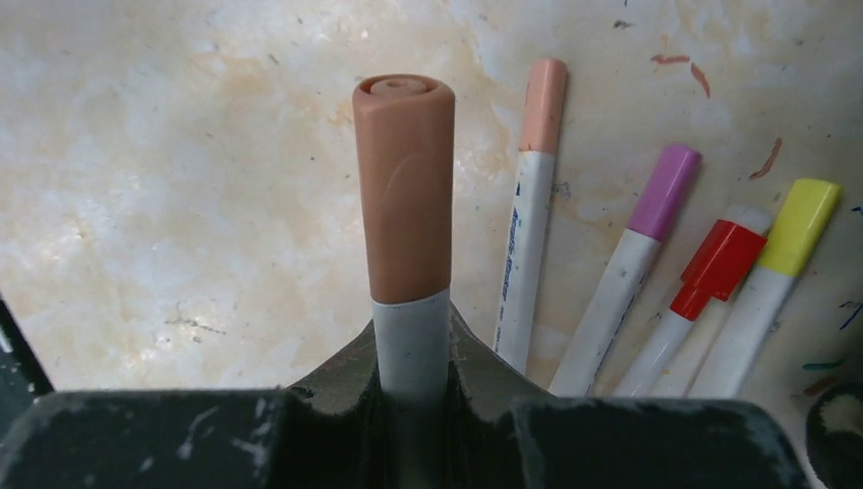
### A sideways reach starts at the yellow cap located at column 813, row 196 and ends at the brownish-pink cap located at column 547, row 84. Which image direction is that, right or left?
[A] right [B] left
[B] left

### Suppose the brownish-pink cap located at column 547, row 84 and the yellow cap located at column 813, row 196 swapped positions. From the camera's view, which side of the yellow cap located at column 813, row 196 would the brownish-pink cap located at column 547, row 84 sit on, left or right?
[A] left [B] right
[B] right

